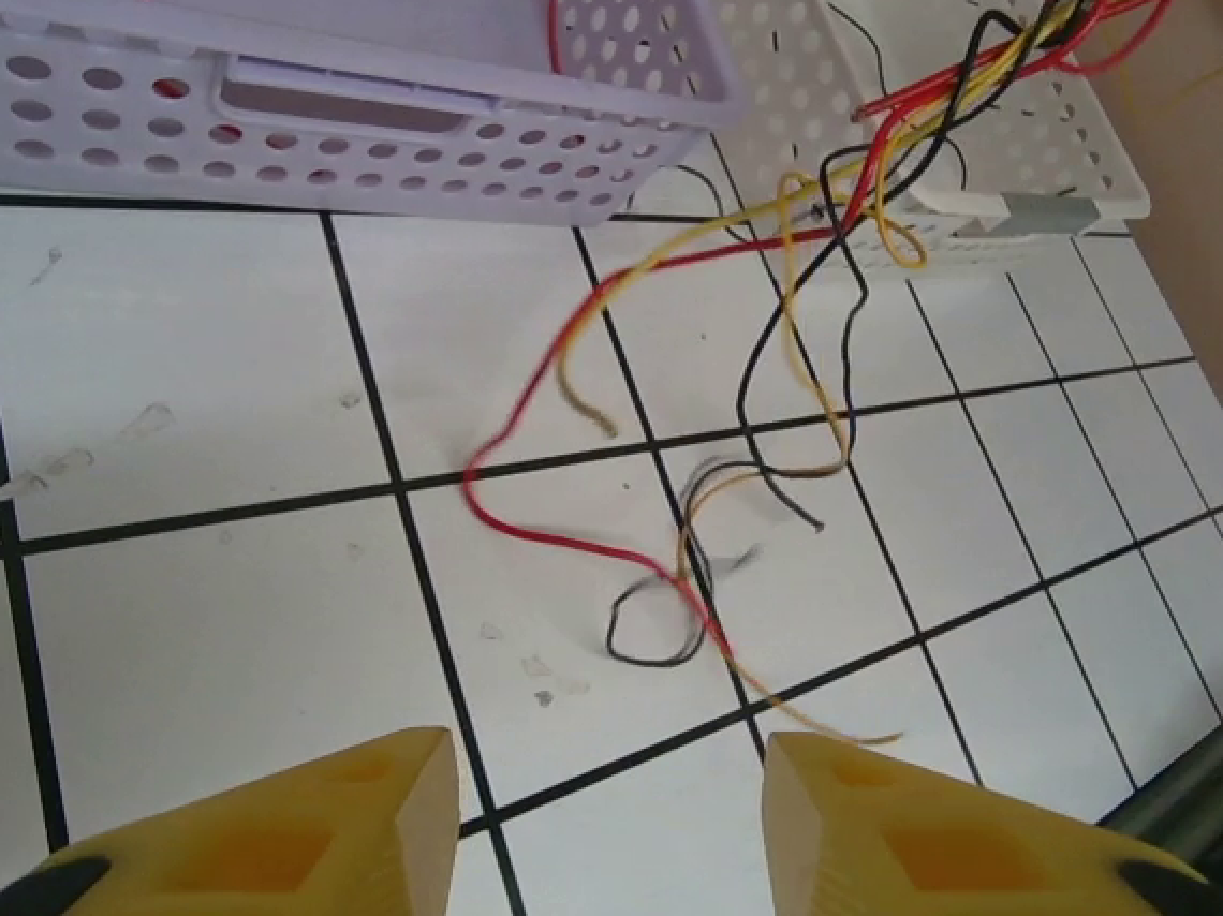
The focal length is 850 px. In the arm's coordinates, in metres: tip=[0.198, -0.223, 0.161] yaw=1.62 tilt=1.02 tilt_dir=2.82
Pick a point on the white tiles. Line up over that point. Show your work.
White tiles: pixel (623, 876)
Going straight down, the gripper lands at: (295, 828)
Error right in the image ≈ 0.096 m
Error up in the image ≈ -0.010 m
Image right, in the arm's axes = (cos(yaw), sin(yaw)) = (cos(1.62), sin(1.62)) = (-0.049, 0.999)
Image up, in the arm's axes = (-sin(yaw), cos(yaw)) = (-0.999, -0.049)
Move = error right × image right + error up × image up = 0.096 × (-0.049, 0.999) + (-0.010) × (-0.999, -0.049) = (0.005, 0.096) m
Goal = tip + move = (0.198, -0.223) + (0.005, 0.096) = (0.203, -0.127) m
Length of the move = √(0.005² + 0.096²) = 0.096 m
Lined up to begin with (within 0.02 m)? 0.096 ≥ 0.02, so no
